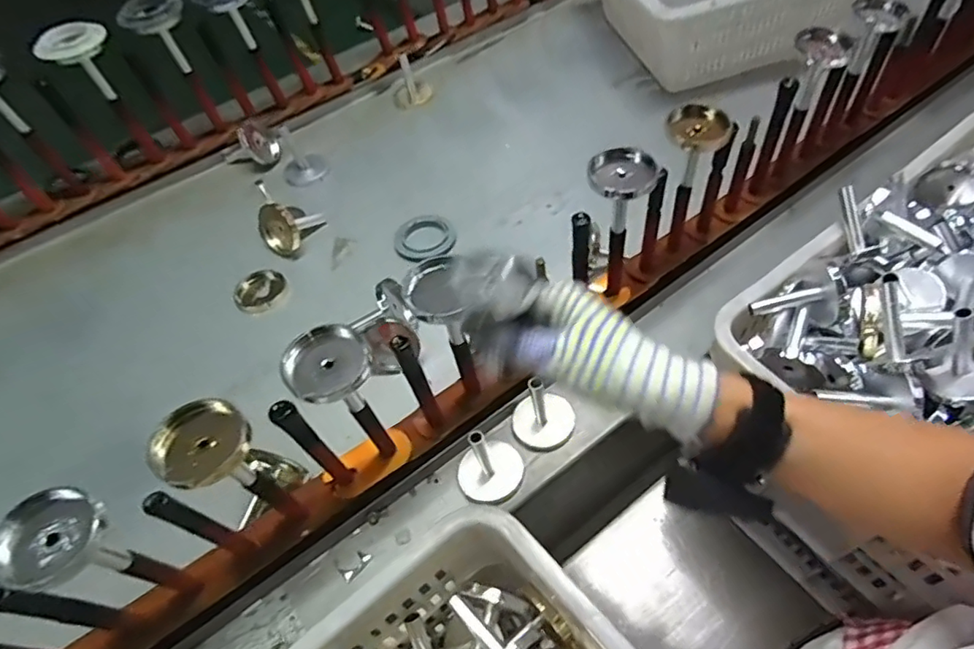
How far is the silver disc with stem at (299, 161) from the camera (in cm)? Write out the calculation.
Edges: (287, 129), (287, 183)
True size ≈ 8.1 cm
Size in the image = 183 - 129 = 54 px
Focal length ≈ 560 px
Depth = focal length * true size / size in the image = 560 * 8.1 / 54 = 84.0 cm
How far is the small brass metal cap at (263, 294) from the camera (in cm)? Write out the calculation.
Edges: (233, 291), (285, 291)
True size ≈ 6.6 cm
Size in the image = 285 - 233 = 52 px
Depth = focal length * true size / size in the image = 560 * 6.6 / 52 = 71.1 cm
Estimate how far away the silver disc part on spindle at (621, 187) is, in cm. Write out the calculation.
Edges: (622, 147), (622, 232)
True size ≈ 8.3 cm
Size in the image = 232 - 147 = 85 px
Depth = focal length * true size / size in the image = 560 * 8.3 / 85 = 54.7 cm
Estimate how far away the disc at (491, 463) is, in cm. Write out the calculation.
Edges: (502, 441), (480, 504)
True size ≈ 6.3 cm
Size in the image = sqrt((502 - 480)^2 + (504 - 441)^2) = 67 px
Depth = focal length * true size / size in the image = 560 * 6.3 / 67 = 52.7 cm
